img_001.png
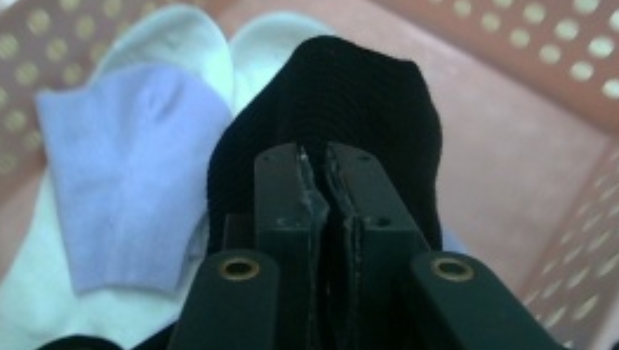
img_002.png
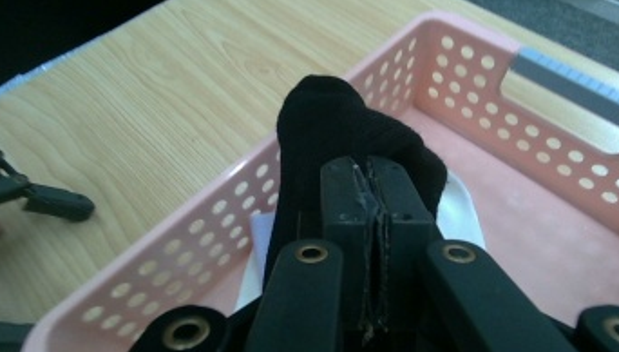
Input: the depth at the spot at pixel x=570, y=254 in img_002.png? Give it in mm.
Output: 242
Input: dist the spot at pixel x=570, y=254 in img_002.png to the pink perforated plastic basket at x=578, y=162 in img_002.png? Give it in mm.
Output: 59
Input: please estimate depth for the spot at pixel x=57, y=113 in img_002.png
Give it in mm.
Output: 350
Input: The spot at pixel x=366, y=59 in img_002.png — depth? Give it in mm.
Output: 238
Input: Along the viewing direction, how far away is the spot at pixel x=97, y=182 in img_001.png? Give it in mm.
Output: 200
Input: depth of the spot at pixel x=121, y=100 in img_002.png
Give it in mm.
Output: 351
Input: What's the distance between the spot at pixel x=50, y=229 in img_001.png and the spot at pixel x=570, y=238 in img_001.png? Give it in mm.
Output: 206
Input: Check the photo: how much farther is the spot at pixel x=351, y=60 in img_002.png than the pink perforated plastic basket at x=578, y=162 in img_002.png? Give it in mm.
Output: 113
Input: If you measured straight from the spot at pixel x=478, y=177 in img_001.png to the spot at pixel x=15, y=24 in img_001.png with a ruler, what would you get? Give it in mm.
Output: 197
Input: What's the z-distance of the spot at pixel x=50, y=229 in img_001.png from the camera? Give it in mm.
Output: 209
